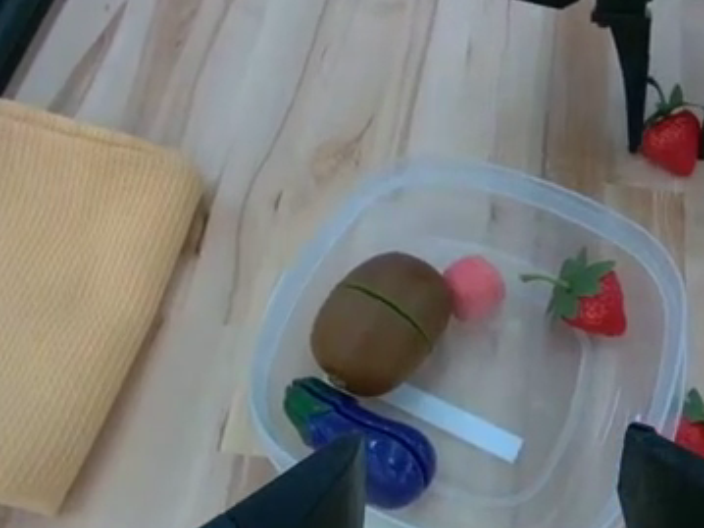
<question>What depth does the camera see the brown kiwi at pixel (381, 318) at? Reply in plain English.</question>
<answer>In camera coordinates, the brown kiwi at pixel (381, 318) has a depth of 26.1 cm.</answer>
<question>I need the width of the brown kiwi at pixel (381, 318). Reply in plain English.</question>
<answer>Edge to edge, the brown kiwi at pixel (381, 318) spans 6.5 cm.</answer>
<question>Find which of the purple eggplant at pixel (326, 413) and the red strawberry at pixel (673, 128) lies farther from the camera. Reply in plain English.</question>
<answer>Measured from the camera, the farther of the purple eggplant at pixel (326, 413) and the red strawberry at pixel (673, 128) is the red strawberry.</answer>
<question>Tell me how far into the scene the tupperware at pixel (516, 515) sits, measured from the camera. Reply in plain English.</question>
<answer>The tupperware at pixel (516, 515) appears at a camera distance of 27.7 cm.</answer>
